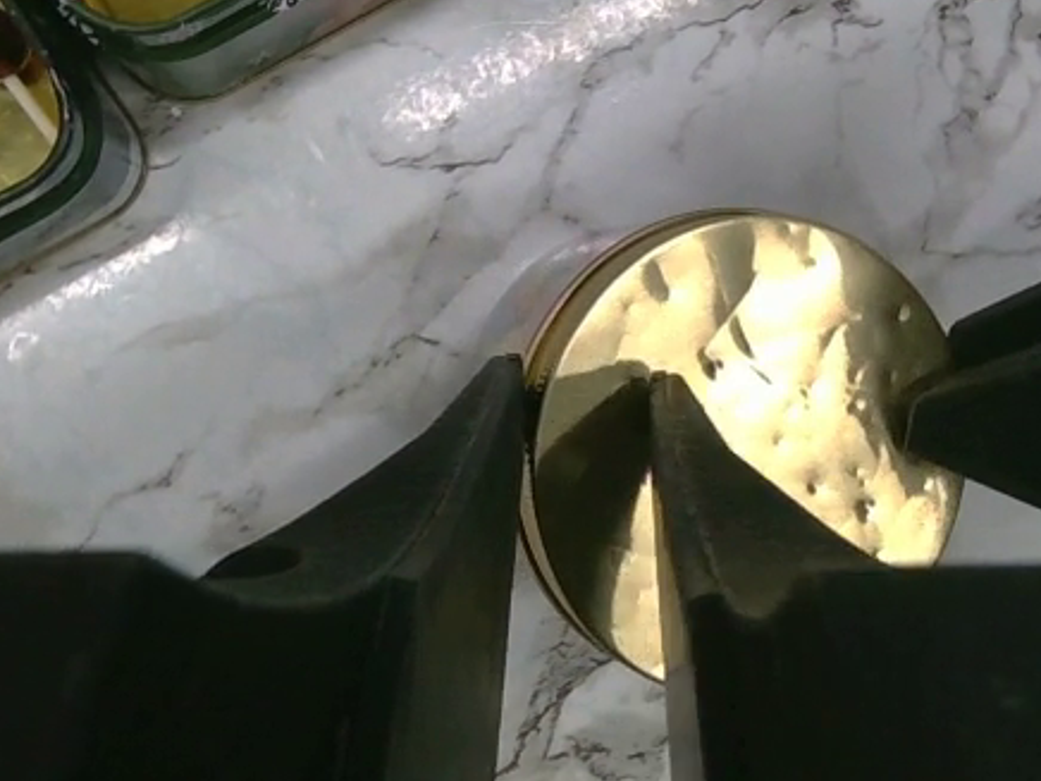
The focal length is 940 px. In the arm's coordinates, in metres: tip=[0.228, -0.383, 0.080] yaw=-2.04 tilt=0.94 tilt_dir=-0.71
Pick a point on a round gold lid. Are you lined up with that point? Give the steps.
Round gold lid: pixel (786, 323)
Spot straight below the gripper: (596, 399)
Error right in the picture ≈ 0.032 m
Error up in the picture ≈ 0.012 m
Picture right, in the arm's axes = (cos(yaw), sin(yaw)) = (cos(-2.04), sin(-2.04)) = (-0.452, -0.892)
Picture up, in the arm's axes = (-sin(yaw), cos(yaw)) = (0.892, -0.452)
Move = error right · picture right + error up · picture up = 0.032 · (-0.452, -0.892) + 0.012 · (0.892, -0.452) = (-0.004, -0.034) m
Target = tip + move = (0.228, -0.383) + (-0.004, -0.034) = (0.224, -0.417) m
Distance to move = √((-0.004)² + (-0.034)²) = 0.034 m
Lined up (within 0.02 m)? 0.034 ≥ 0.02, so no
